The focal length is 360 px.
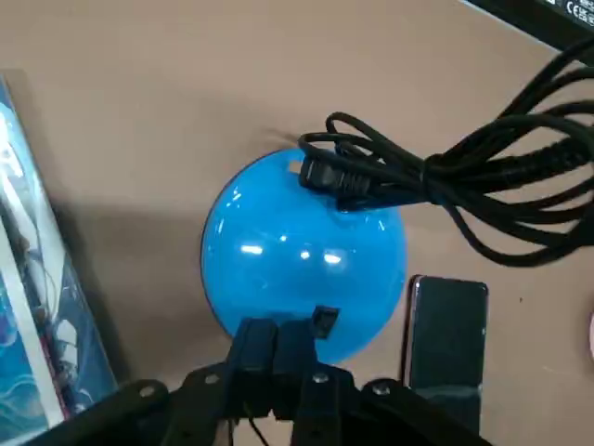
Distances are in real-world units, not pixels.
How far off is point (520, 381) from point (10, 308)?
1.202 feet

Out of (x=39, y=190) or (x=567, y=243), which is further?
(x=39, y=190)

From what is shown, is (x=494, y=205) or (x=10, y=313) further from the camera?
(x=10, y=313)

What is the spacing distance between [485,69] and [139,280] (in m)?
0.315

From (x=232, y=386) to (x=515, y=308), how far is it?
0.960 ft

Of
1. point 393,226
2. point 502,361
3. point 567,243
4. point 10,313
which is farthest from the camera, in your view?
point 502,361

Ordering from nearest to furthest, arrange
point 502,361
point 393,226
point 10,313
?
point 10,313
point 393,226
point 502,361

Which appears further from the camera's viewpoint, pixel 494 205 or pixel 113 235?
pixel 113 235

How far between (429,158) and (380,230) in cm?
10.8

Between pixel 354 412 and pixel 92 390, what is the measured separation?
14.9 centimetres

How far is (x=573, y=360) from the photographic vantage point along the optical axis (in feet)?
1.100

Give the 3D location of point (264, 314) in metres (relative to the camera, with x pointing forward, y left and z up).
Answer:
(0.212, 0.021, -0.052)

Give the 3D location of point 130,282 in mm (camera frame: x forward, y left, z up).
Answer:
(194, 92, -30)

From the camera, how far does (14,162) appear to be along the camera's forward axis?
167mm

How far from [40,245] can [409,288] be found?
23.0 cm

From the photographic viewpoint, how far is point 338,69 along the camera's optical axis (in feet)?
0.814

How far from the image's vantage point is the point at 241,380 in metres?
0.110

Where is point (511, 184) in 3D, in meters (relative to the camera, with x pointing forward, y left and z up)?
(0.117, -0.069, 0.014)

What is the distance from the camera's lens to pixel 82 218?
7.31 inches

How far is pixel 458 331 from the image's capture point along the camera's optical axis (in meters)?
0.275

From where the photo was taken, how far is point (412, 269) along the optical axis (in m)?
0.267

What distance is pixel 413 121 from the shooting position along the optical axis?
0.272 meters

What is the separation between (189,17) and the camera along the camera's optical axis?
210 mm
